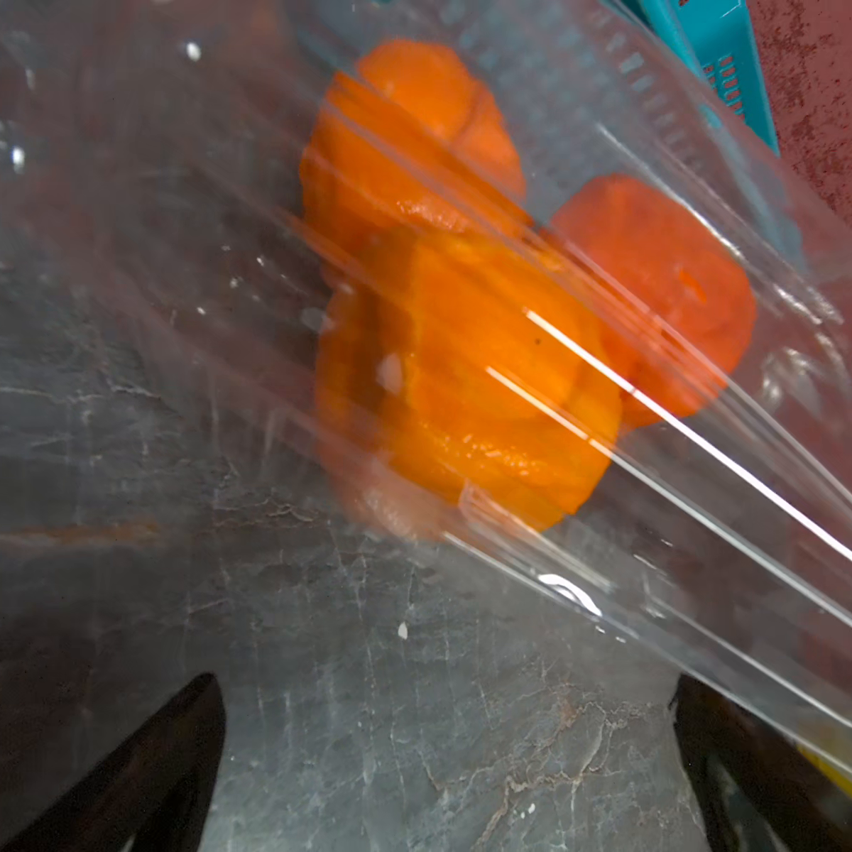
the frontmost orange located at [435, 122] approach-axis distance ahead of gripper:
9.0 cm
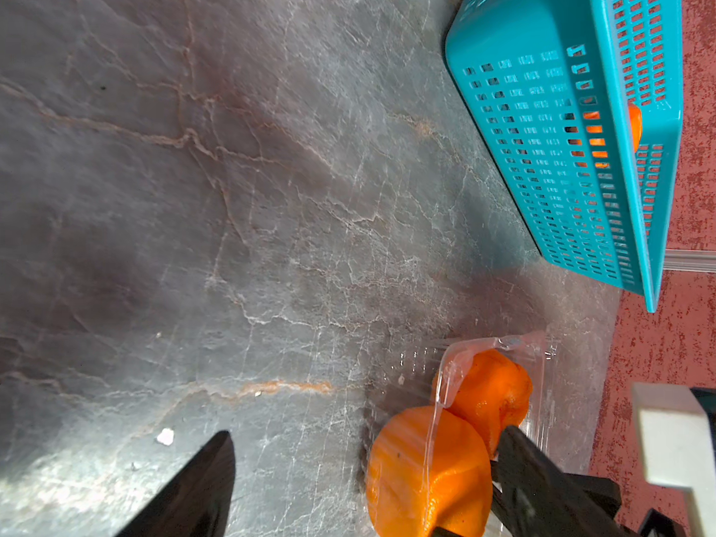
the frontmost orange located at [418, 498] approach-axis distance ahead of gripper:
3.6 cm
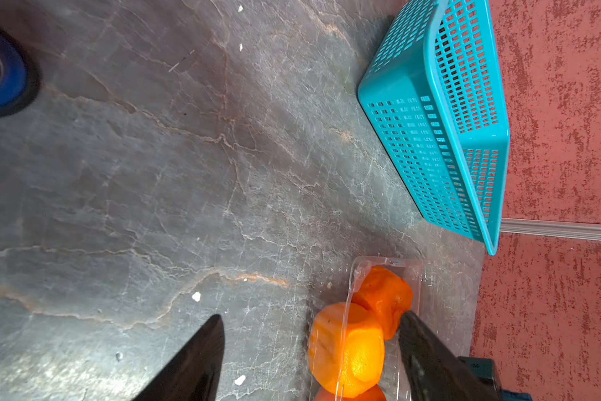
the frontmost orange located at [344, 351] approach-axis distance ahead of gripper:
5.9 cm
